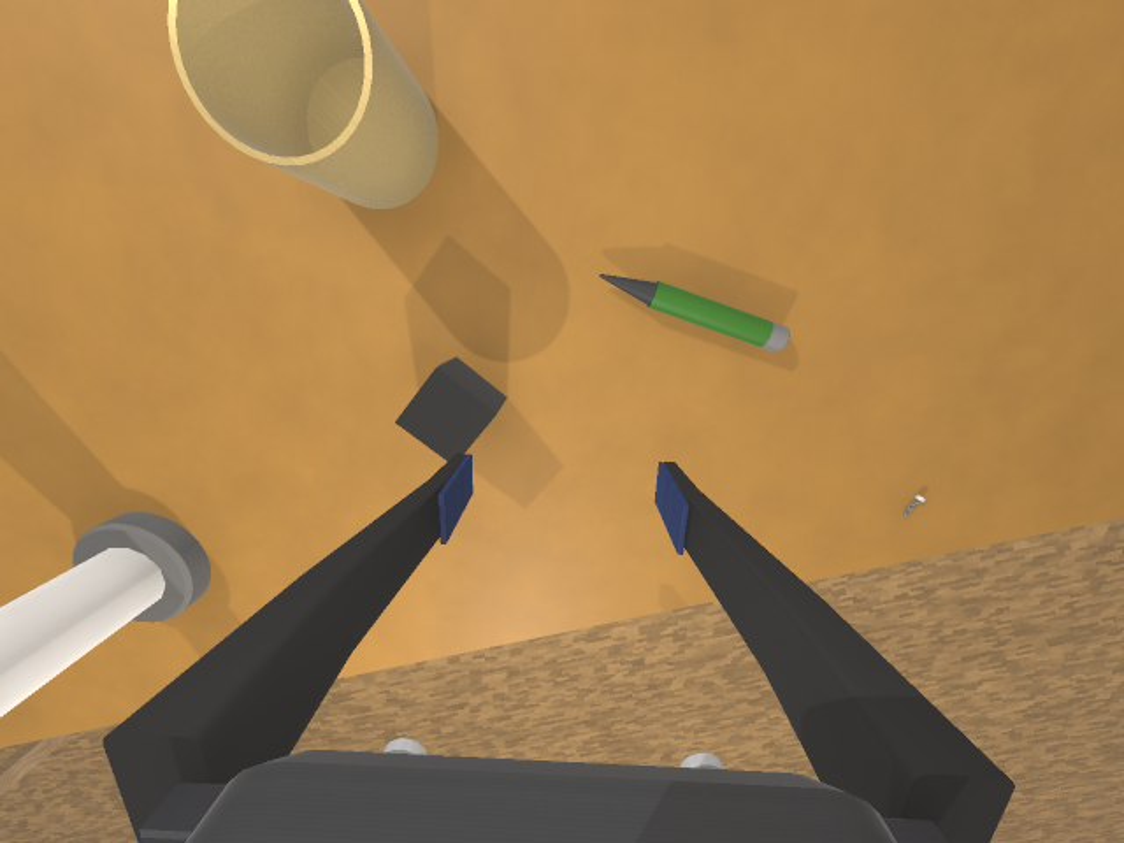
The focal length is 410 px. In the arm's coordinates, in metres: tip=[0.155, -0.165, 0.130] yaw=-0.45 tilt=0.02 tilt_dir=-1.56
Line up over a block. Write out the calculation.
Block: at (452, 408)
Spot straight below the gripper: (565, 404)
Gap right in the picture ≈ -0.069 m
Gap up in the picture ≈ 0.007 m
Picture right, in the arm's axes = (cos(yaw), sin(yaw)) = (cos(-0.45), sin(-0.45)) = (0.900, -0.435)
Picture up, in the arm's axes = (-sin(yaw), cos(yaw)) = (0.435, 0.900)
Move = gap right × picture right + gap up × picture up = -0.069 × (0.900, -0.435) + 0.007 × (0.435, 0.900) = (-0.059, 0.036) m
New position = tip + move = (0.155, -0.165) + (-0.059, 0.036) = (0.096, -0.129) m
Length of the move = √((-0.059)² + 0.036²) = 0.069 m
Lined up already (within 0.02 m)? 0.069 ≥ 0.02, so no
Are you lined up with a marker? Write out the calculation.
Marker: at (705, 313)
Spot straight below the gripper: (565, 404)
Gap right in the picture ≈ 0.085 m
Gap up in the picture ≈ 0.066 m
Picture right, in the arm's axes = (cos(yaw), sin(yaw)) = (cos(-0.45), sin(-0.45)) = (0.900, -0.435)
Picture up, in the arm's axes = (-sin(yaw), cos(yaw)) = (0.435, 0.900)
Move = gap right × picture right + gap up × picture up = 0.085 × (0.900, -0.435) + 0.066 × (0.435, 0.900) = (0.105, 0.022) m
New position = tip + move = (0.155, -0.165) + (0.105, 0.022) = (0.260, -0.143) m
Length of the move = √(0.105² + 0.022²) = 0.107 m
Lined up (within 0.02 m)? 0.107 ≥ 0.02, so no
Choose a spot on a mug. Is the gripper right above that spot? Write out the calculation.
Mug: at (309, 93)
Spot straight below the gripper: (565, 404)
Gap right in the picture ≈ -0.153 m
Gap up in the picture ≈ 0.179 m
Picture right, in the arm's axes = (cos(yaw), sin(yaw)) = (cos(-0.45), sin(-0.45)) = (0.900, -0.435)
Picture up, in the arm's axes = (-sin(yaw), cos(yaw)) = (0.435, 0.900)
Move = gap right × picture right + gap up × picture up = -0.153 × (0.900, -0.435) + 0.179 × (0.435, 0.900) = (-0.060, 0.228) m
New position = tip + move = (0.155, -0.165) + (-0.060, 0.228) = (0.095, 0.063) m
Length of the move = √((-0.060)² + 0.228²) = 0.236 m
Lined up (within 0.02 m)? 0.236 ≥ 0.02, so no
